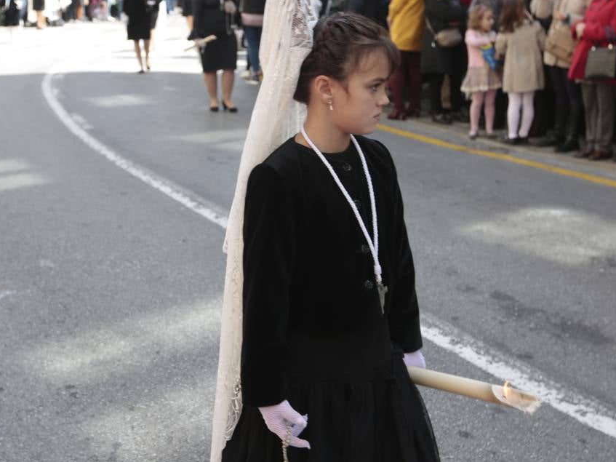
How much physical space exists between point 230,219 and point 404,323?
0.57m

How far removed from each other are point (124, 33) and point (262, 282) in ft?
82.2

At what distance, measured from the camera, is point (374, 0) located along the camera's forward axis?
37.9 feet

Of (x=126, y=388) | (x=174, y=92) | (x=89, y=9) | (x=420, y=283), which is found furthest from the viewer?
(x=89, y=9)

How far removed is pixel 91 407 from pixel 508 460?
5.59 ft

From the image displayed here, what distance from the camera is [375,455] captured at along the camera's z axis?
7.54 feet

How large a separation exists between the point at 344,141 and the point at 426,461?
836 millimetres

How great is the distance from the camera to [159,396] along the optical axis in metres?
3.95

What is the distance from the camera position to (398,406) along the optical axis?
233cm

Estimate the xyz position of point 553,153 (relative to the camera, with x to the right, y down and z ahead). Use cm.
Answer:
(242, -77, 917)

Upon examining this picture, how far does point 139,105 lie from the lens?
1220 cm

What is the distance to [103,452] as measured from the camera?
3.51 metres

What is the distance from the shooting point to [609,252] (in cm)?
603

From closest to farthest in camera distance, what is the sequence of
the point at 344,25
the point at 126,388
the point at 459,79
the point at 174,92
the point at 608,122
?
the point at 344,25 → the point at 126,388 → the point at 608,122 → the point at 459,79 → the point at 174,92

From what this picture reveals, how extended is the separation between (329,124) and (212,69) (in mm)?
9719

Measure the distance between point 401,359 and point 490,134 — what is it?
7791 mm

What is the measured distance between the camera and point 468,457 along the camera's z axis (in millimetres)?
3528

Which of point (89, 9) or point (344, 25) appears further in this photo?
point (89, 9)

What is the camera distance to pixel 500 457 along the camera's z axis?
354 cm

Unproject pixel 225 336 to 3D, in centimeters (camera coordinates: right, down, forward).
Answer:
(-22, 28, 246)

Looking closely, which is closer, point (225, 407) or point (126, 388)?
point (225, 407)

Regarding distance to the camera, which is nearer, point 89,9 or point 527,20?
point 527,20

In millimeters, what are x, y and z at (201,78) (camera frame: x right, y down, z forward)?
(-1805, -2568, 15328)
